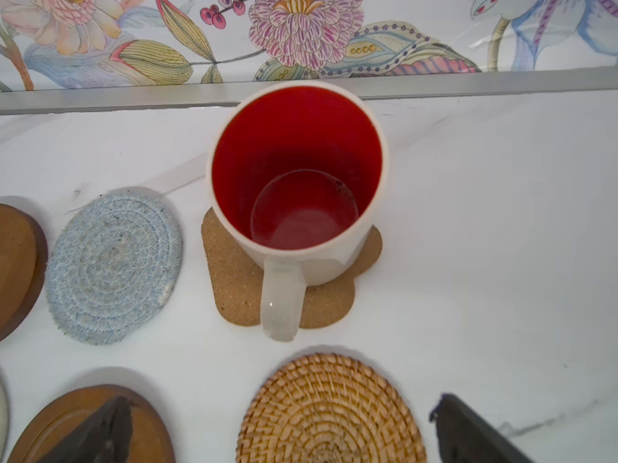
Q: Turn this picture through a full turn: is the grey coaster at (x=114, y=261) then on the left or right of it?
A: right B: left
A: B
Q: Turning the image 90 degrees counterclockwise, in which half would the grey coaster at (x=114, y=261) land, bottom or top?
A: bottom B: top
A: A
